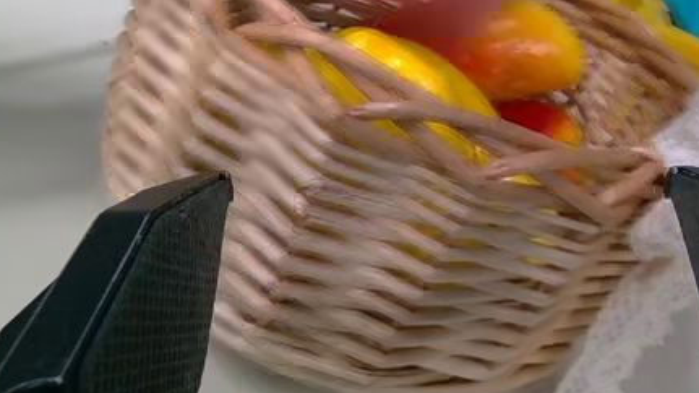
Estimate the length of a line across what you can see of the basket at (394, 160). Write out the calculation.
True size ≈ 16.6 cm
Opposite edges: (123, 34), (630, 270)
Size in pixels = √((630 - 123)² + (270 - 34)²) = 559 px
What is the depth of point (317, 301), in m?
0.172
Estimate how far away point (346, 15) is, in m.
0.302
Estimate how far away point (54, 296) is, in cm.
6.3
